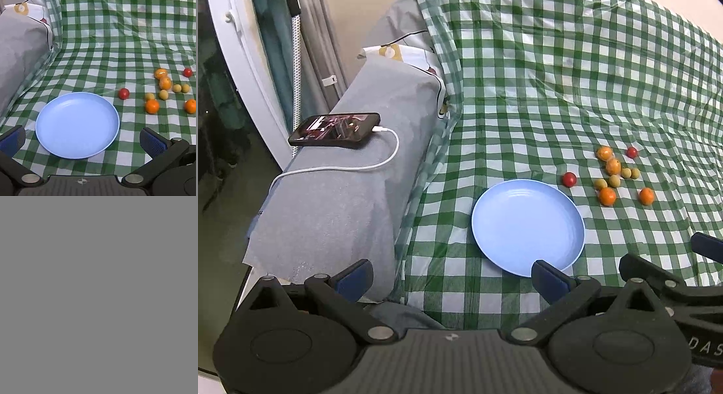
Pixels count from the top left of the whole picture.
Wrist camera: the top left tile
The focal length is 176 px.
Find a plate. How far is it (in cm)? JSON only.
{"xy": [77, 149], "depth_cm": 36.4}
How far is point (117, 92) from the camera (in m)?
0.496
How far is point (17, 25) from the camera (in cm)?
55.1
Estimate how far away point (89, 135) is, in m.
0.392
